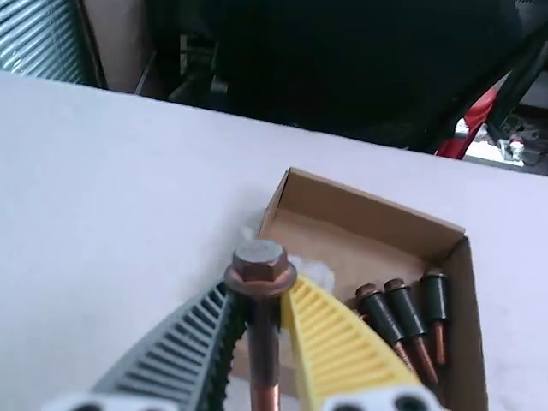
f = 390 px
farther from lens, the bolt at pixel <259, 268> or pixel <471, 265>: pixel <471, 265>
greater camera distance (pixel <44, 310>, pixel <93, 96>): pixel <93, 96>
pixel <159, 111> camera distance: 17 inches
pixel <109, 243> depth value: 12 inches
pixel <55, 128> distance from viewpoint: 15 inches
depth of pixel <394, 335>: 11 inches
